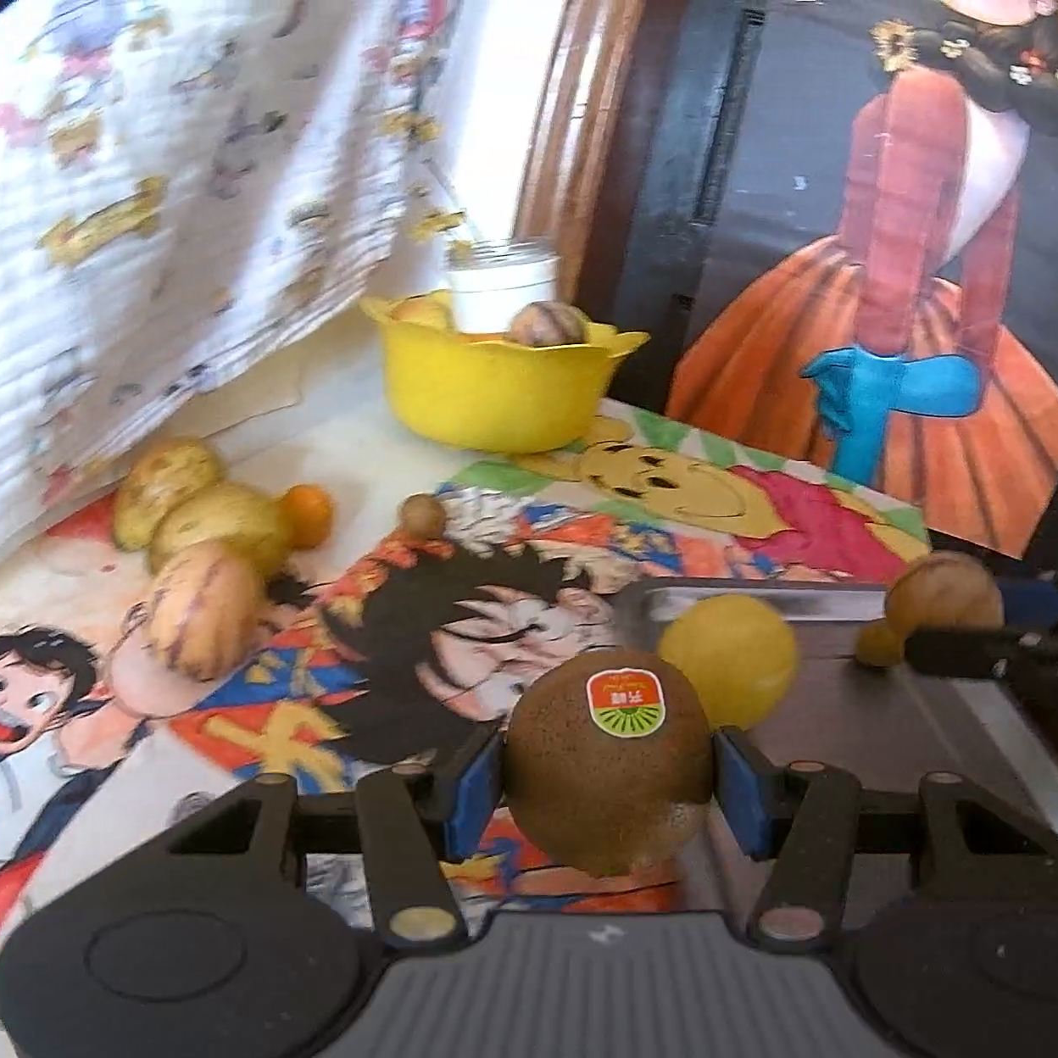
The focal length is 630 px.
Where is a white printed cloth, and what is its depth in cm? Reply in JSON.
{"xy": [157, 189], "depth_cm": 18.2}
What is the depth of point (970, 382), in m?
0.724
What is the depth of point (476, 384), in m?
0.400
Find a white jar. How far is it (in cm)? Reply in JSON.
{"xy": [496, 277], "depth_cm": 39.1}
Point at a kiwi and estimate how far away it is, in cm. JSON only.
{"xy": [609, 790], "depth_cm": 13.1}
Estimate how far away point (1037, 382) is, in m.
0.700
